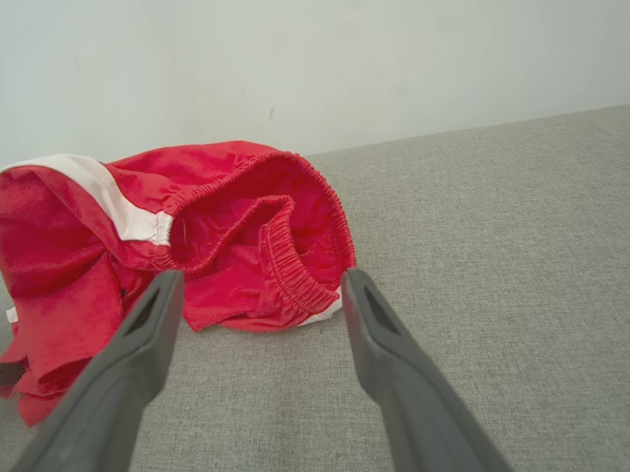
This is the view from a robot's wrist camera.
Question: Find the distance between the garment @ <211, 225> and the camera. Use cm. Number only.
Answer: 23.6

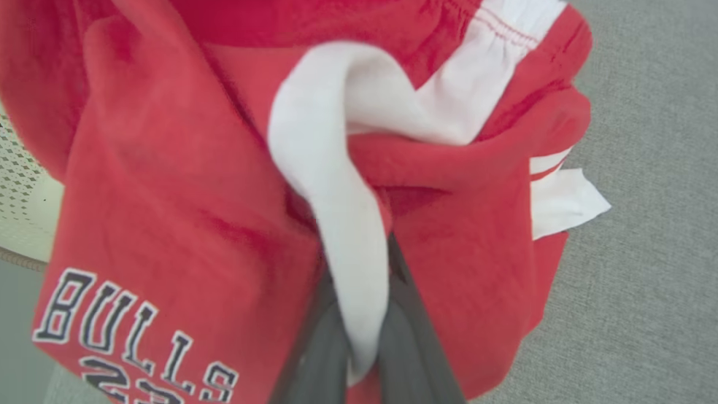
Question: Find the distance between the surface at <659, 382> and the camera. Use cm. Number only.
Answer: 14.3

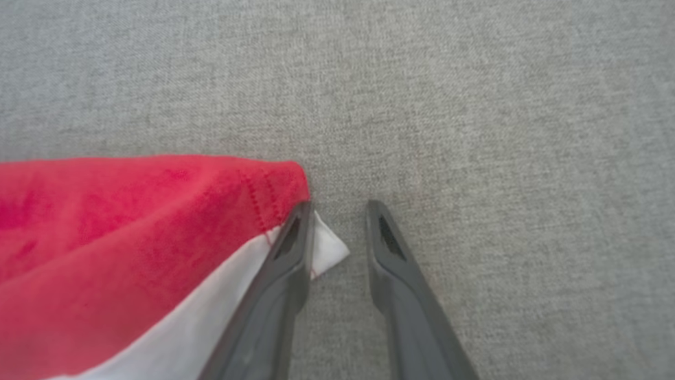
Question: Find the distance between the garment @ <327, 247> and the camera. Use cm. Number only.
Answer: 9.6

